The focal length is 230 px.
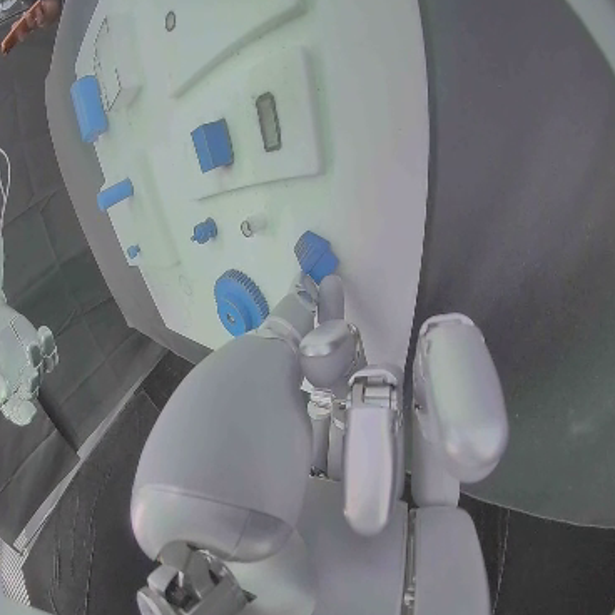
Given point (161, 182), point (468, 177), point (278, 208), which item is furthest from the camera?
point (161, 182)

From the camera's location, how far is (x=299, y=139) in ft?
0.345

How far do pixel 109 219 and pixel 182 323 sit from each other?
0.718ft

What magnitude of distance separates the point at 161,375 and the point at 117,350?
27.4cm

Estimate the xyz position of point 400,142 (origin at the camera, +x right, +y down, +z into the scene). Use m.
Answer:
(0.044, -0.063, 0.093)

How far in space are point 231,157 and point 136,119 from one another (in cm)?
14.3

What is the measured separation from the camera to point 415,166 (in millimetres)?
95

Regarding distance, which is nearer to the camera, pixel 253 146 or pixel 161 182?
pixel 253 146

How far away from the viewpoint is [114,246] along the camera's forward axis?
0.326 metres

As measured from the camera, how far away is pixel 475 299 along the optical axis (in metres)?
0.110

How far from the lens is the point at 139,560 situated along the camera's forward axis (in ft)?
1.498

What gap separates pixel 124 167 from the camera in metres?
0.178

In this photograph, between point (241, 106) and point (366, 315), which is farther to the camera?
point (366, 315)

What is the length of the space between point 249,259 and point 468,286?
0.149 meters

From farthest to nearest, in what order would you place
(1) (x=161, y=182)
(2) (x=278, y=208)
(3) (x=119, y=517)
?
(3) (x=119, y=517)
(1) (x=161, y=182)
(2) (x=278, y=208)

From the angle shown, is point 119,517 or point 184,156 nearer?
point 184,156

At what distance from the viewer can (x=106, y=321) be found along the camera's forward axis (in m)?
0.833

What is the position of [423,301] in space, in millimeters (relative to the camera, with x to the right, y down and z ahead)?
(70, -4, 127)

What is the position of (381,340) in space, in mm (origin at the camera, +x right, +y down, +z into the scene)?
(51, 17, 149)

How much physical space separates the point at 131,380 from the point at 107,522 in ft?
2.162

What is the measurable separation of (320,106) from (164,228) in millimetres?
182

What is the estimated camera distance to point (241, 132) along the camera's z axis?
0.116 m

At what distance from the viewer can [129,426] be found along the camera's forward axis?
0.863 metres
